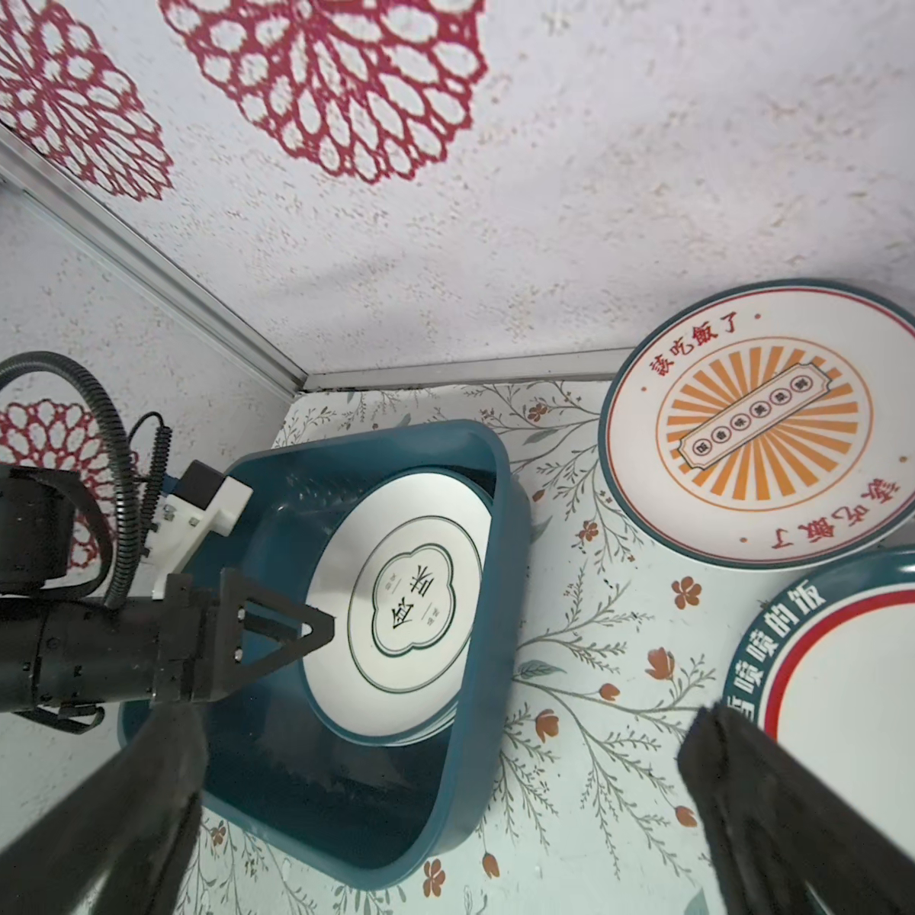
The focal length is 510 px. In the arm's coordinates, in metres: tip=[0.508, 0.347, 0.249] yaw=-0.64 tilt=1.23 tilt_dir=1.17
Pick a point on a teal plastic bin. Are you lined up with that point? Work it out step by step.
Teal plastic bin: at (490, 634)
Where the gripper would land, going straight down: (724, 829)
Error right in the image ≈ -0.080 m
Error up in the image ≈ 0.082 m
Image right, in the arm's axes = (cos(yaw), sin(yaw)) = (cos(-0.64), sin(-0.64)) = (0.802, -0.597)
Image up, in the arm's axes = (-sin(yaw), cos(yaw)) = (0.597, 0.802)
Move = error right · image right + error up · image up = -0.080 · (0.802, -0.597) + 0.082 · (0.597, 0.802) = (-0.015, 0.114) m
Goal = tip + move = (0.508, 0.347) + (-0.015, 0.114) = (0.493, 0.461) m
Distance to move = √((-0.015)² + 0.114²) = 0.115 m
Lined up (within 0.02 m)? 0.115 ≥ 0.02, so no
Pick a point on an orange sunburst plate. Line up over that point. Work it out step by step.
Orange sunburst plate: at (775, 428)
Where the gripper would land, going straight down: (724, 829)
Error right in the image ≈ 0.088 m
Error up in the image ≈ 0.174 m
Image right, in the arm's axes = (cos(yaw), sin(yaw)) = (cos(-0.64), sin(-0.64)) = (0.802, -0.597)
Image up, in the arm's axes = (-sin(yaw), cos(yaw)) = (0.597, 0.802)
Move = error right · image right + error up · image up = 0.088 · (0.802, -0.597) + 0.174 · (0.597, 0.802) = (0.174, 0.087) m
Goal = tip + move = (0.508, 0.347) + (0.174, 0.087) = (0.682, 0.434) m
Distance to move = √(0.174² + 0.087²) = 0.195 m
Lined up before the move (within 0.02 m)? 0.195 ≥ 0.02, so no
